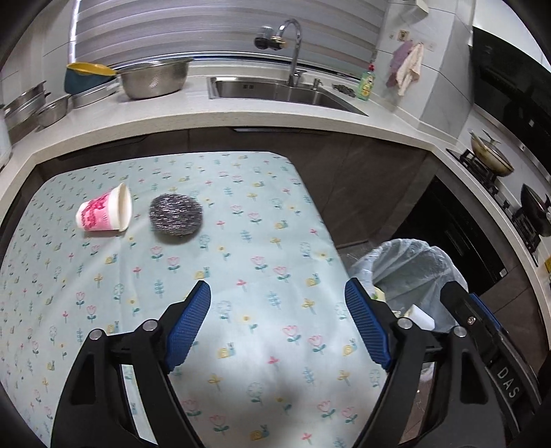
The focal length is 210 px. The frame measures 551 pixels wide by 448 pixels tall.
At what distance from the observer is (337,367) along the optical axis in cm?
18.7

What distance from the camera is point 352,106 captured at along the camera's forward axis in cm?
74.3

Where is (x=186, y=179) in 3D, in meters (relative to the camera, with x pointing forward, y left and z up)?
(0.354, 0.161, 0.081)

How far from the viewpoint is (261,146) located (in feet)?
1.824

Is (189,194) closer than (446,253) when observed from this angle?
Yes

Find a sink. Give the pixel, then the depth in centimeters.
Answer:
(275, 91), 86.4 centimeters

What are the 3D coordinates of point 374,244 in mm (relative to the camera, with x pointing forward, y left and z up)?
(1277, -641, -132)

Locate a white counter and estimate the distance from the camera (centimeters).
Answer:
[240, 116], 46.3 centimeters

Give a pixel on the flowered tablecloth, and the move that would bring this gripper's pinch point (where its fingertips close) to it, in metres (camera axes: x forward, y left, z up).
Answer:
[240, 275], offset (0.118, 0.042, -0.028)

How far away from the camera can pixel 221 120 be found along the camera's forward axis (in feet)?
1.492

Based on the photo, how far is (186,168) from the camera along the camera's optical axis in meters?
0.377

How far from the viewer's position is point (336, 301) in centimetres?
24.4

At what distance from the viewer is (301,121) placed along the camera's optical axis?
1.709 feet

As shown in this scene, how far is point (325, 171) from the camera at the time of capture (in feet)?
2.323

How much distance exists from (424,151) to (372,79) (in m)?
0.481

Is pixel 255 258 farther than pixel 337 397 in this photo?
Yes

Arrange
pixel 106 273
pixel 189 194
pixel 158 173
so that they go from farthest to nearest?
pixel 158 173
pixel 189 194
pixel 106 273

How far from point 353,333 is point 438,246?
3.081ft

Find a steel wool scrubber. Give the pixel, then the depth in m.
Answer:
[175, 219], 0.240 m

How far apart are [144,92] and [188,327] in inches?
27.29

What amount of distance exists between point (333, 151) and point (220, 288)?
0.574 metres
